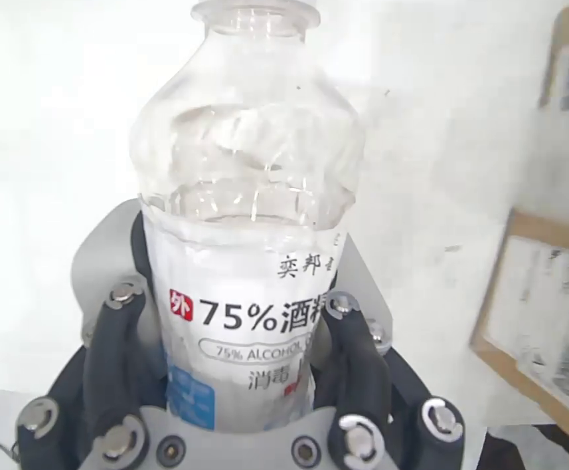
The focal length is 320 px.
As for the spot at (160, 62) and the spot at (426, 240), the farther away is the spot at (426, 240).
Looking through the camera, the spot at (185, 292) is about 7.9 cm away.
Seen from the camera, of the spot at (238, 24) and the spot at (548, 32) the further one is the spot at (548, 32).
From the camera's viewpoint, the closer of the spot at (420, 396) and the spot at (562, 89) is the spot at (420, 396).
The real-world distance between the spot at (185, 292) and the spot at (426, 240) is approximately 19.0 cm.
